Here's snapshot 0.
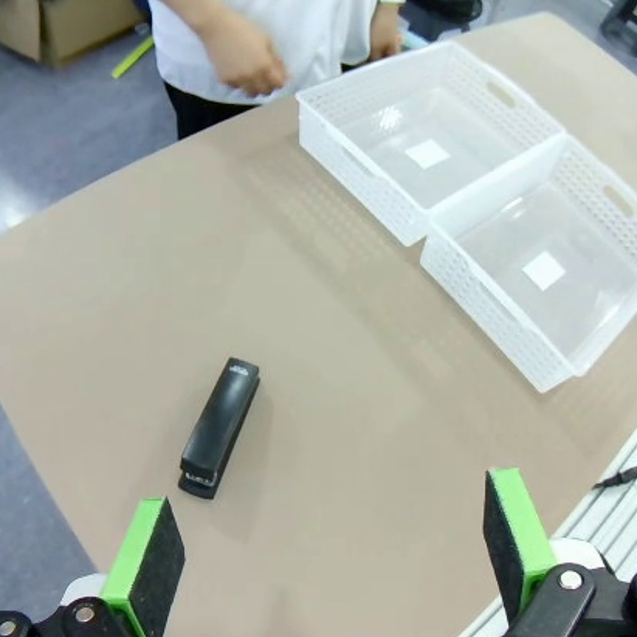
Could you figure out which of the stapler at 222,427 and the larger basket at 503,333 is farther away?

The larger basket is the more distant one.

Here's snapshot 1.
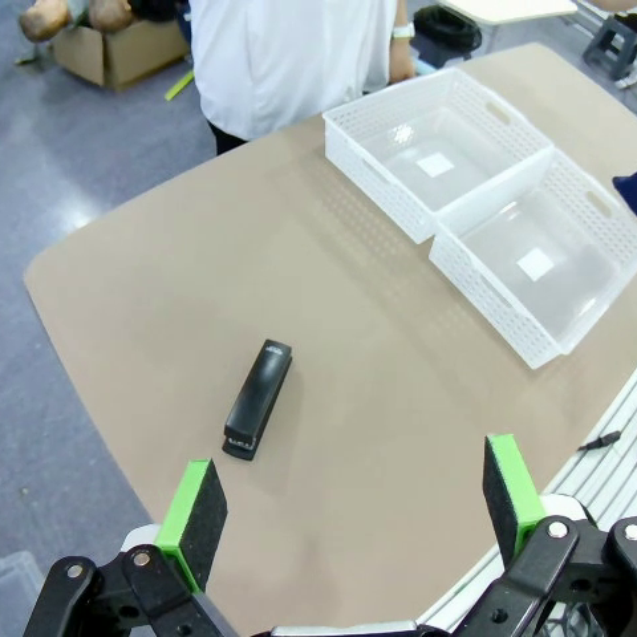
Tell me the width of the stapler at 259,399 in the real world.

Approximately 36 millimetres.

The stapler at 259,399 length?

Probably 122 millimetres.

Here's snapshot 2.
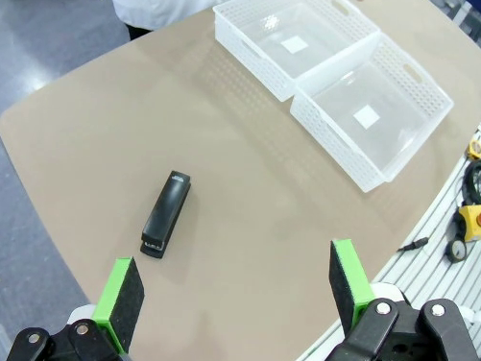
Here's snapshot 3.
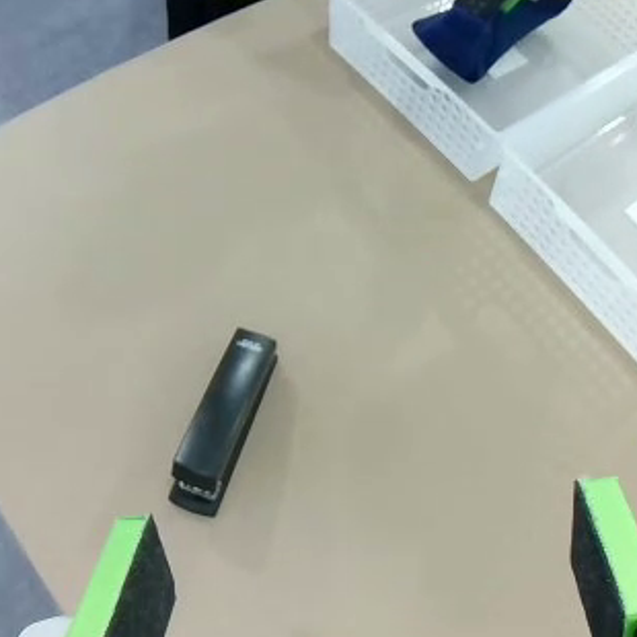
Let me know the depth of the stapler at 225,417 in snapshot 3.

Maybe 445 millimetres.

